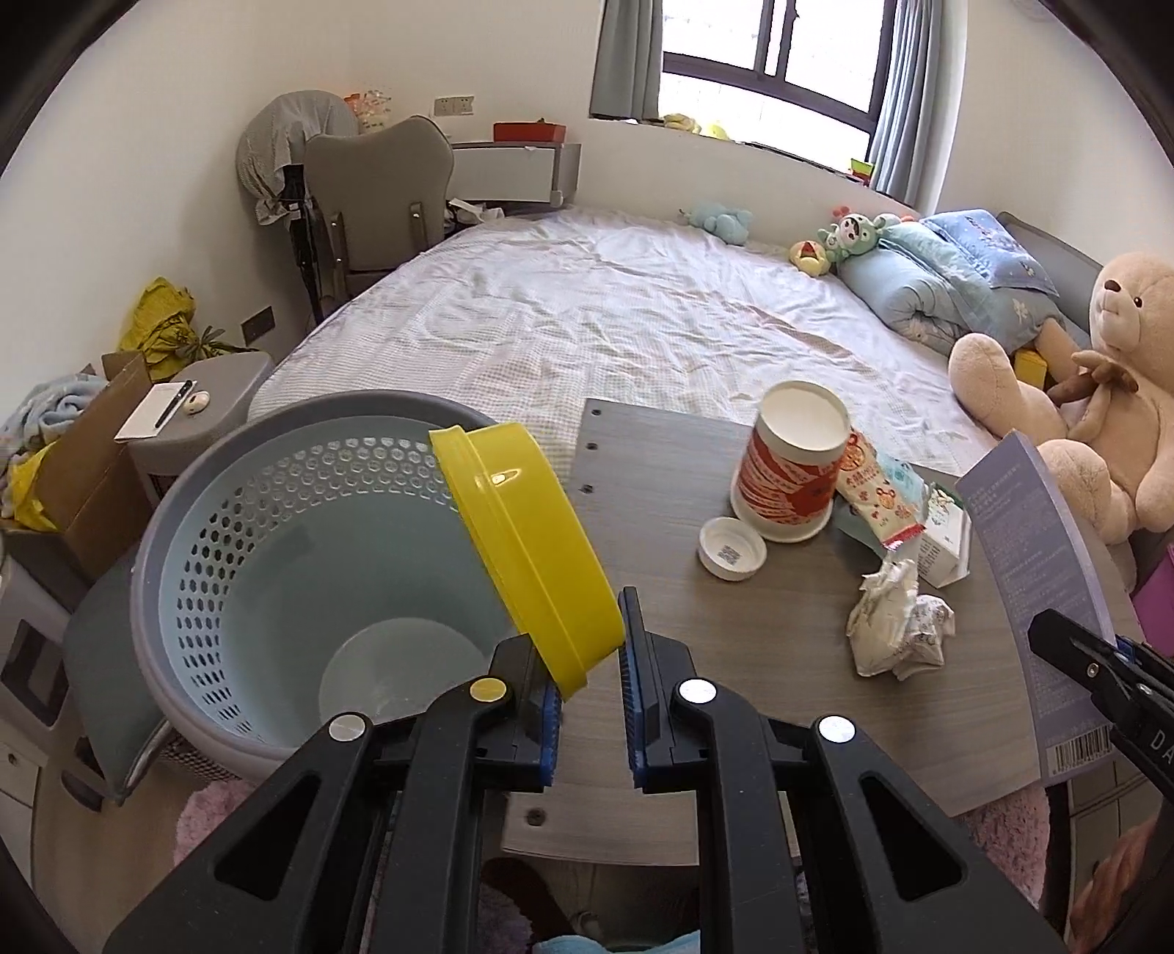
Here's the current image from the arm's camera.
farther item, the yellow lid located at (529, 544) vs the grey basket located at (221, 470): The grey basket
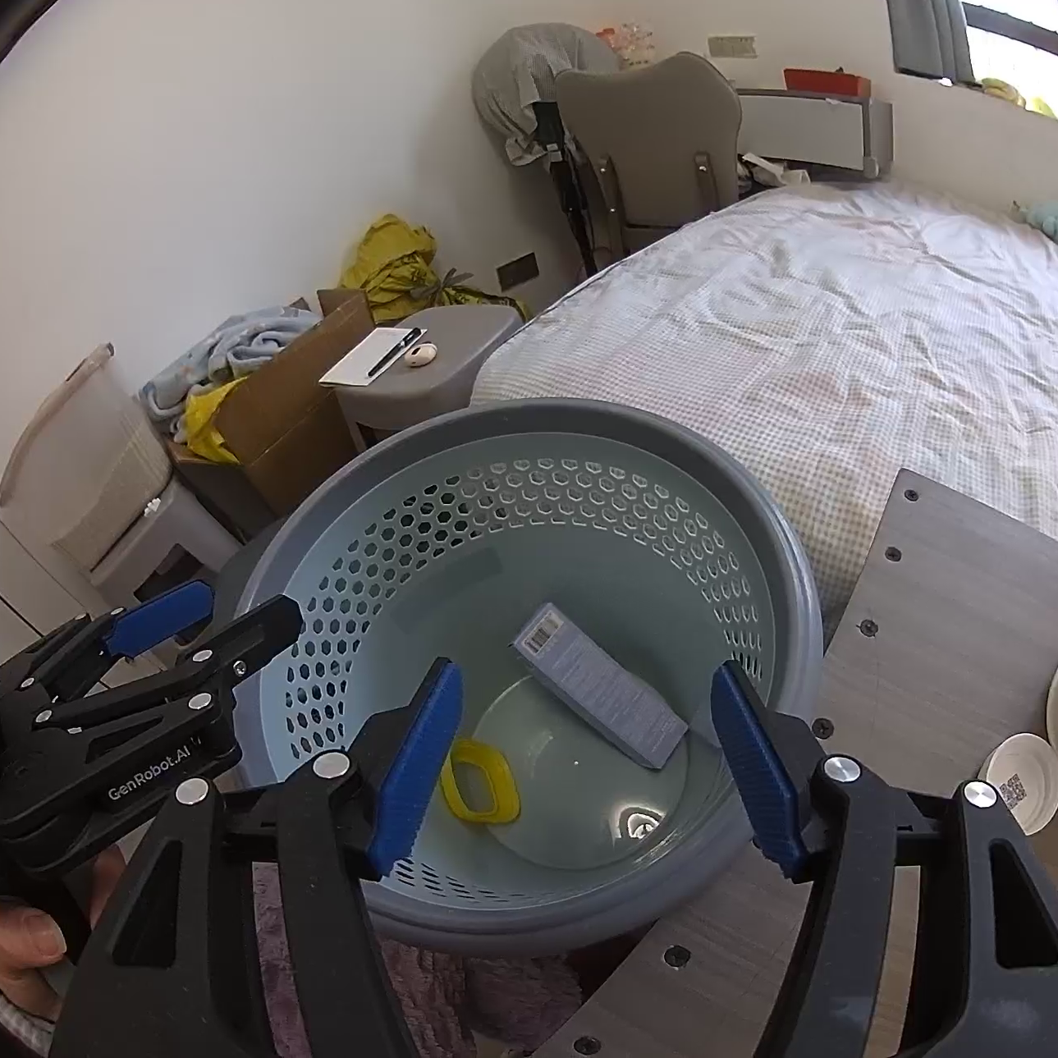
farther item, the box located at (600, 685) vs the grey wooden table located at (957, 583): The box
